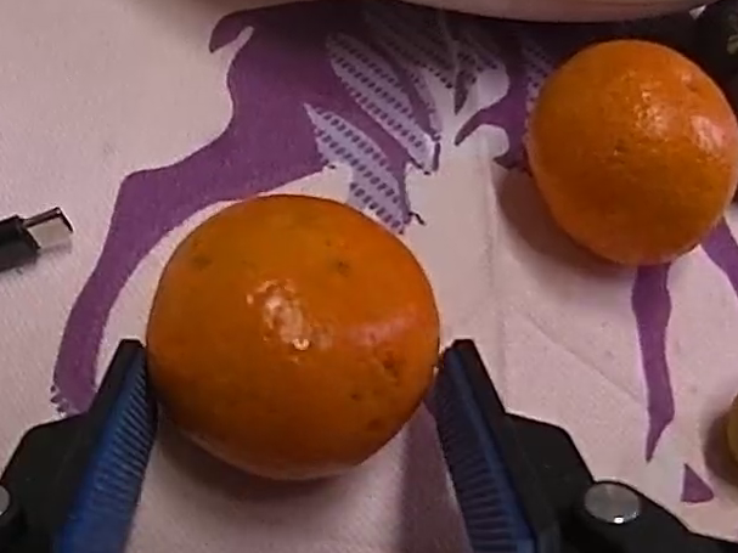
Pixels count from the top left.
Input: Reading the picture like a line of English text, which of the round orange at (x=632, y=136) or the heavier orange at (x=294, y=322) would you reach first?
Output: the heavier orange
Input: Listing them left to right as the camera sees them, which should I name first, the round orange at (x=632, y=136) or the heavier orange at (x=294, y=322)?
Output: the heavier orange
